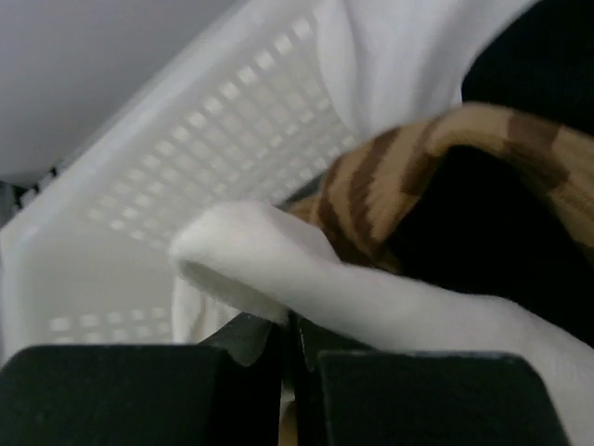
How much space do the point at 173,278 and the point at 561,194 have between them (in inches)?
8.28

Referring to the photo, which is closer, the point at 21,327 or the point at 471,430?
the point at 471,430

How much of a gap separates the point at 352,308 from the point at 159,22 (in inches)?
15.08

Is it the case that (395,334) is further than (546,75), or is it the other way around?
(546,75)

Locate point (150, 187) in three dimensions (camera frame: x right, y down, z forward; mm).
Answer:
(-75, -20, 186)

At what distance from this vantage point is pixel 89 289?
0.192 metres

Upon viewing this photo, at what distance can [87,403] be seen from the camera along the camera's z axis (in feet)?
0.101

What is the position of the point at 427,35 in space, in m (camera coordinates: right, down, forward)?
(0.050, -0.073, 0.138)

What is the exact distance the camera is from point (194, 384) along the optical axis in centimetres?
3.2

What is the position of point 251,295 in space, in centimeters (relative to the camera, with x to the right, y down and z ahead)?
(-1.3, 1.9, 10.2)

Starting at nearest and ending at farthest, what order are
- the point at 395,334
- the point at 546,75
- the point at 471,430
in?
the point at 471,430 → the point at 395,334 → the point at 546,75

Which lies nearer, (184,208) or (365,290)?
(365,290)

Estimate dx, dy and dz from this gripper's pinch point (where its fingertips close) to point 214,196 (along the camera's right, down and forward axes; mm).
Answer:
(-43, -37, 58)

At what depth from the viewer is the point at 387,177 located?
0.109m

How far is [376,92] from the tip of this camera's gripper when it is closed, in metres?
0.087

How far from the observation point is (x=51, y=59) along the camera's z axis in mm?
341

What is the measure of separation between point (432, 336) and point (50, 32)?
15.86 inches

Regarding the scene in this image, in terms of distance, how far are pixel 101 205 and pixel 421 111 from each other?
0.517ft

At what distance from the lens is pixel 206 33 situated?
13.69 inches

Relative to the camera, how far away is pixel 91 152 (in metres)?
0.166

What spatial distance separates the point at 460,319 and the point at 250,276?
5.1 centimetres

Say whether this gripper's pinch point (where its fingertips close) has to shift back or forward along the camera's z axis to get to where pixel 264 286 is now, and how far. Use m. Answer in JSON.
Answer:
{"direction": "back", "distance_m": 0.057}

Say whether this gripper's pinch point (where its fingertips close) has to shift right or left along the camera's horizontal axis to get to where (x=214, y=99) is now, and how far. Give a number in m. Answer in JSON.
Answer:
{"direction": "left", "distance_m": 0.033}

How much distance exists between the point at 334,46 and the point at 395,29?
25mm

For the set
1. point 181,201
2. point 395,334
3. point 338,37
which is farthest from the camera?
point 181,201

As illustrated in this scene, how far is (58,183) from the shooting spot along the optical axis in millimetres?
172

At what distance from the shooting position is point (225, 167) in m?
0.195
